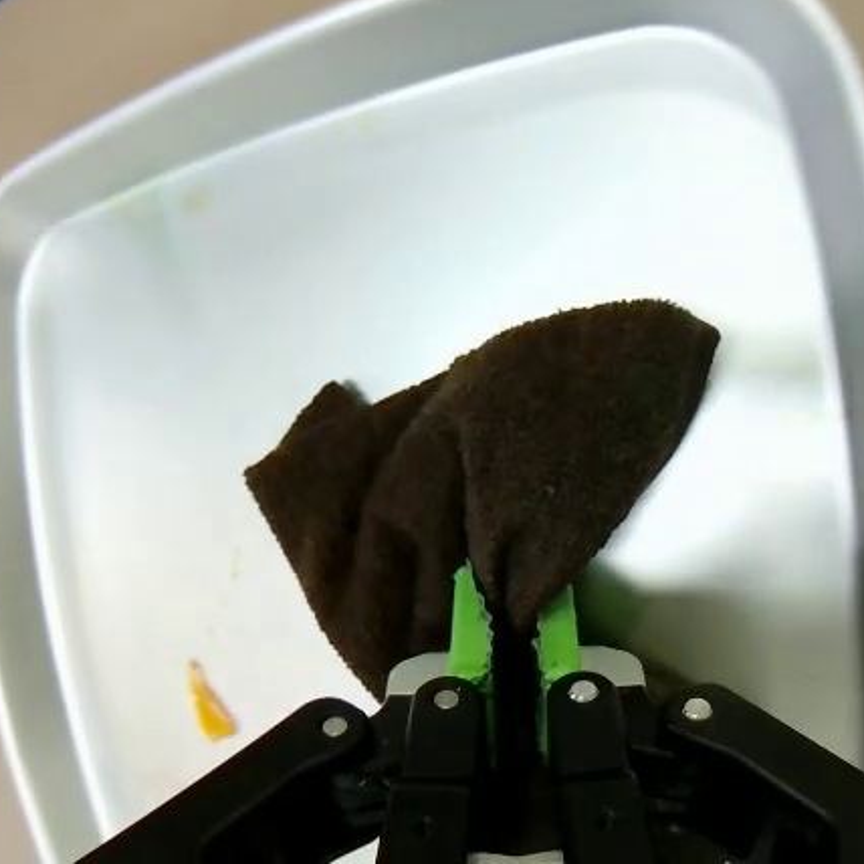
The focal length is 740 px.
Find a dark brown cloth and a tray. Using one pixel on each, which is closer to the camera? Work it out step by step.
Dark brown cloth: pixel (507, 465), depth ≈ 13.7 cm
Tray: pixel (610, 112), depth ≈ 16.7 cm
Compare the depths: 13.7 < 16.7
Closer to the camera: dark brown cloth
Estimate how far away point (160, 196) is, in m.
0.216
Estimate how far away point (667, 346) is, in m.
0.153
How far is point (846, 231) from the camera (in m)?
0.144
